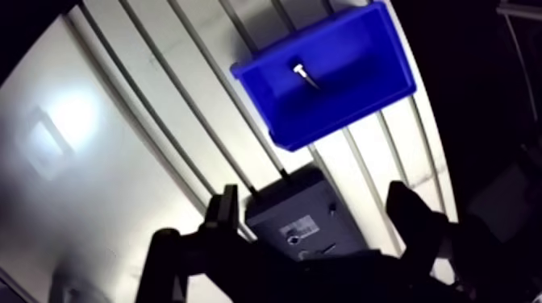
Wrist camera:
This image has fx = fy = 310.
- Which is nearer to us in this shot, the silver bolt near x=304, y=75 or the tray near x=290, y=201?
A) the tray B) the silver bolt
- B) the silver bolt
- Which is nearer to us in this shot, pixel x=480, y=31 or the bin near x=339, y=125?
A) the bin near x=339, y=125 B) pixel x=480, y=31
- A) the bin near x=339, y=125
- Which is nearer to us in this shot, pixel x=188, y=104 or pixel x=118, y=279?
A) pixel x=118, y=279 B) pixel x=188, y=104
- B) pixel x=188, y=104
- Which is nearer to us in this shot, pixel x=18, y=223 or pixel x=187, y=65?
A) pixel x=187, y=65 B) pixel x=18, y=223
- A) pixel x=187, y=65
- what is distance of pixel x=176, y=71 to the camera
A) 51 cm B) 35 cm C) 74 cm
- B) 35 cm
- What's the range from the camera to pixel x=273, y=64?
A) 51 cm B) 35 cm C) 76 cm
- B) 35 cm
